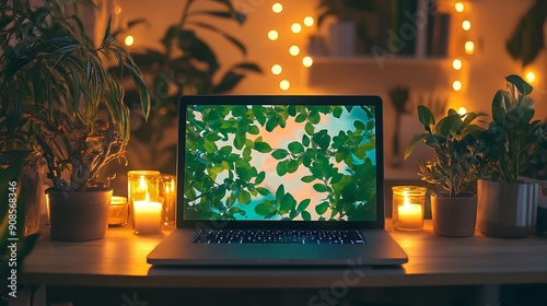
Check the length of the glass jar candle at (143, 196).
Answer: 10 cm.
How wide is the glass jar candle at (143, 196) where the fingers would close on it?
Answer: 6 cm.
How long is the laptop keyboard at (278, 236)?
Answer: 26 cm.
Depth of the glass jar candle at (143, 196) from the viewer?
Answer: 163 cm.
